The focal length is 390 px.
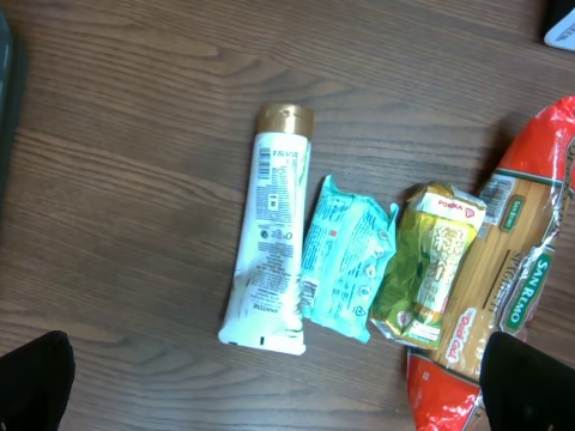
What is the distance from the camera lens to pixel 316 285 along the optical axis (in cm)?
34.3

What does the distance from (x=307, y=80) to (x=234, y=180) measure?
0.380 ft

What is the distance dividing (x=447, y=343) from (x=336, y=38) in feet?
0.962

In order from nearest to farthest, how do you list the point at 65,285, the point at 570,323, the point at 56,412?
the point at 56,412 < the point at 65,285 < the point at 570,323

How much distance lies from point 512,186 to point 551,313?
0.459 feet

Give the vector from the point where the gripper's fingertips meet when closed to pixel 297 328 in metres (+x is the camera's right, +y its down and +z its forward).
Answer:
(0.013, 0.063, 0.238)

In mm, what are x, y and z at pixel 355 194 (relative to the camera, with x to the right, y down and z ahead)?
(59, -18, 344)

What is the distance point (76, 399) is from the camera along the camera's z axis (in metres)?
0.357

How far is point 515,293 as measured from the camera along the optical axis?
1.069 feet

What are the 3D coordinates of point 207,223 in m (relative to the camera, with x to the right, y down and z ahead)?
(-0.075, 0.007, 0.362)

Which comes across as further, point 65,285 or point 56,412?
point 65,285

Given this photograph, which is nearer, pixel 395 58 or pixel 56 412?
pixel 56 412

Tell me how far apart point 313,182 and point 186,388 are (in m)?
0.228

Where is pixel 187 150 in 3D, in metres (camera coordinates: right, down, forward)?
(-0.094, -0.061, 0.361)

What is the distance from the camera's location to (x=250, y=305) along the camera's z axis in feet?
1.090

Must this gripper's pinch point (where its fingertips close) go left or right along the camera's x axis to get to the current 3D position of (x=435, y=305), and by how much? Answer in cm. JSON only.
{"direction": "right", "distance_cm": 12.3}

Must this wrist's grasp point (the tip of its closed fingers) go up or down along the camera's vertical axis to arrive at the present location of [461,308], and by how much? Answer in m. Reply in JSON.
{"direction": "down", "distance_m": 0.046}

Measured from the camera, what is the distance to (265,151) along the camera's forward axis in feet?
1.056

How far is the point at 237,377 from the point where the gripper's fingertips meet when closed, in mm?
298

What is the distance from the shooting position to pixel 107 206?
1.173 feet

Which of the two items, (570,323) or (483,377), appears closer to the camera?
(483,377)

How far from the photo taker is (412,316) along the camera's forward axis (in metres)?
0.321

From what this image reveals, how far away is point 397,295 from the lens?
0.340 metres

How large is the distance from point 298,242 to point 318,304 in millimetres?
62

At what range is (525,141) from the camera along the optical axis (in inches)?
13.08

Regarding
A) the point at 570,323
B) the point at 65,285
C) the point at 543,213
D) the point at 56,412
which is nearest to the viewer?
the point at 56,412

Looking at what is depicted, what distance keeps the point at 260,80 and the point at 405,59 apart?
13.9 cm
